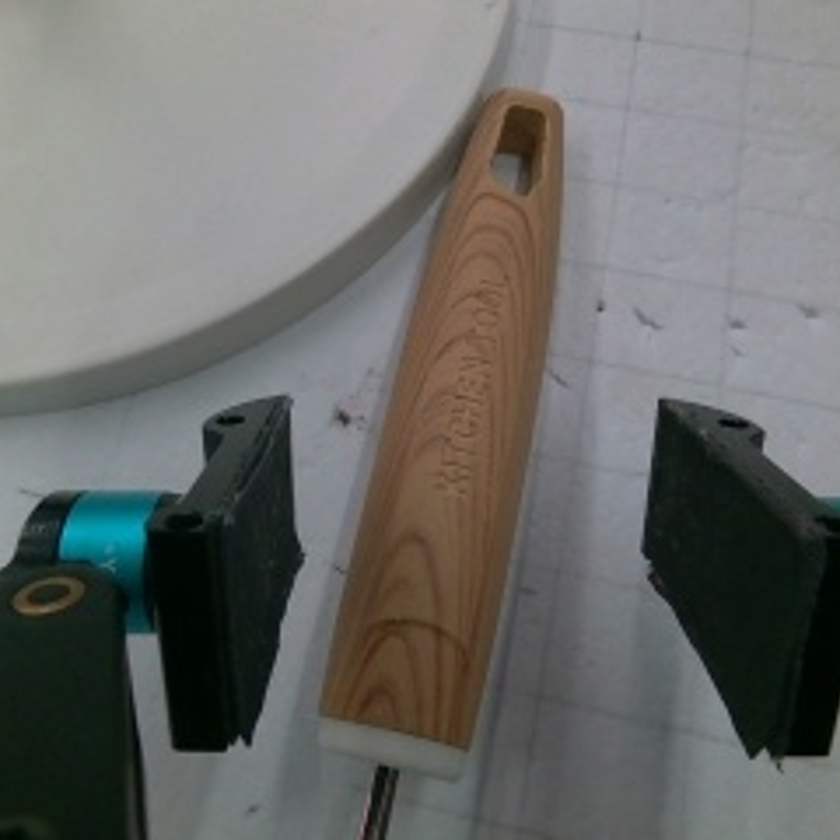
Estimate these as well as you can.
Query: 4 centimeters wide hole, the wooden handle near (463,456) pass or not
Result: Yes
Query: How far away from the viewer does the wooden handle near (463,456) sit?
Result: It's roughly 0.112 meters from the lens.
